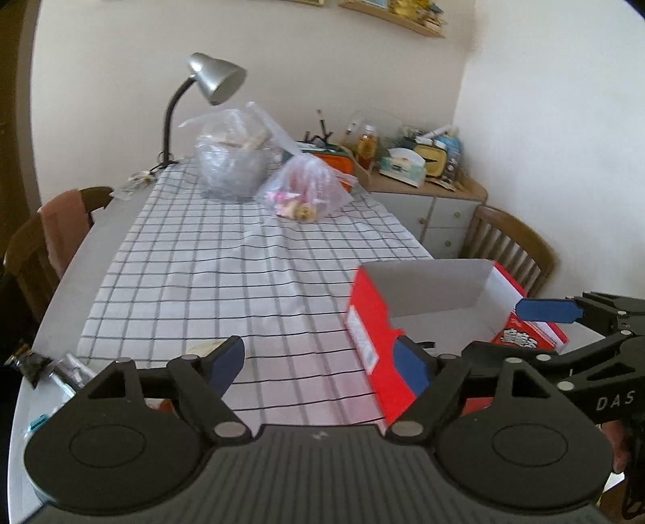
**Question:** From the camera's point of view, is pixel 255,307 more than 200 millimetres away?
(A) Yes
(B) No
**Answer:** (A)

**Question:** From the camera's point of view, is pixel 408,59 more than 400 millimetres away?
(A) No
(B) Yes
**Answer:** (B)

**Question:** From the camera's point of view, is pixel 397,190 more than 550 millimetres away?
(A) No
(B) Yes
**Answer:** (B)

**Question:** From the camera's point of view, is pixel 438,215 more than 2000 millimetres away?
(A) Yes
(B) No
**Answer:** (B)

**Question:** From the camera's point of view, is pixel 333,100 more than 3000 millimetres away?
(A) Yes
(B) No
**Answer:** (B)

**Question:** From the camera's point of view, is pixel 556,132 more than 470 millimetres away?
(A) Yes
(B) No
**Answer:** (A)

